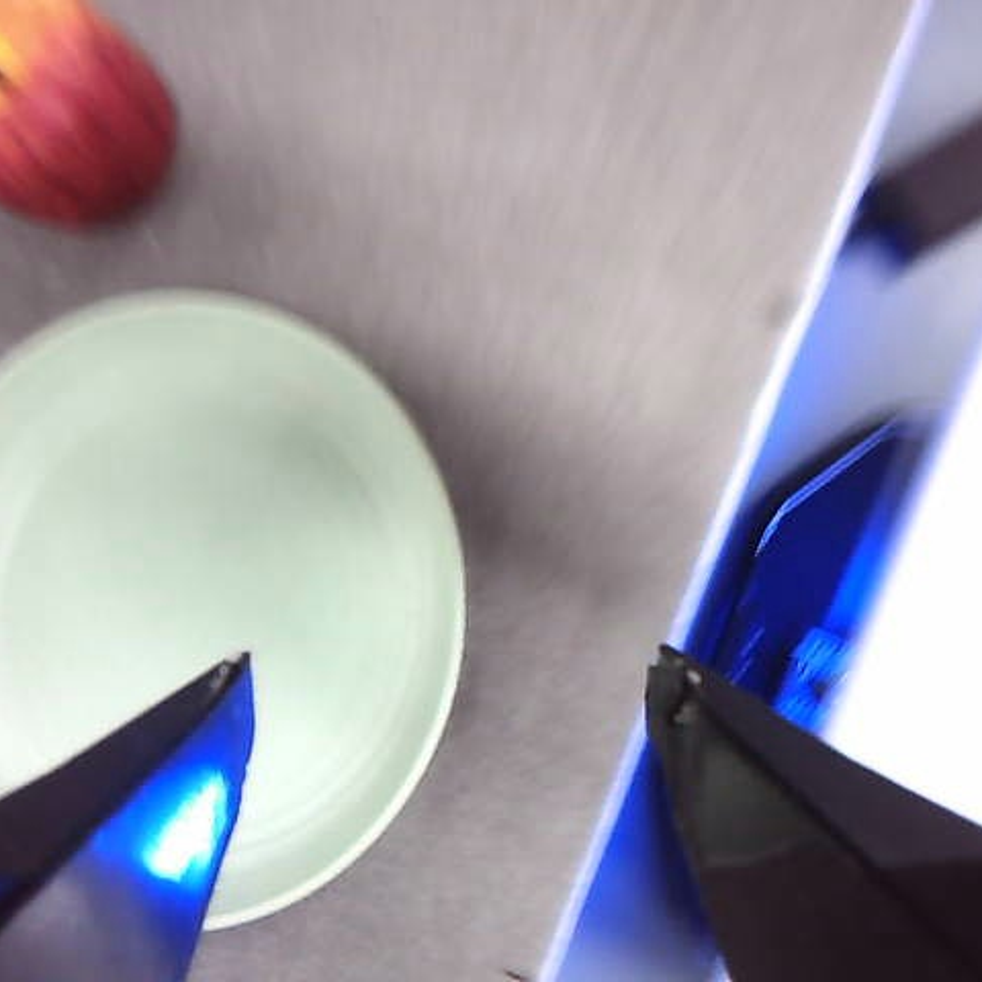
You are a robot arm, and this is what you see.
**Question:** What is the distance that the fingertips are from the plate at [181, 485]?
(A) 117 millimeters
(B) 220 millimeters
**Answer:** (B) 220 millimeters

**Question:** Figure out the three-component gripper-frame offset to the apple at [39, 103].
(A) 128 millimeters right; 83 millimeters down; 199 millimeters forward
(B) 128 millimeters left; 83 millimeters up; 199 millimeters forward
(C) 128 millimeters right; 83 millimeters up; 199 millimeters forward
(D) 128 millimeters left; 83 millimeters down; 199 millimeters forward
**Answer:** (B) 128 millimeters left; 83 millimeters up; 199 millimeters forward

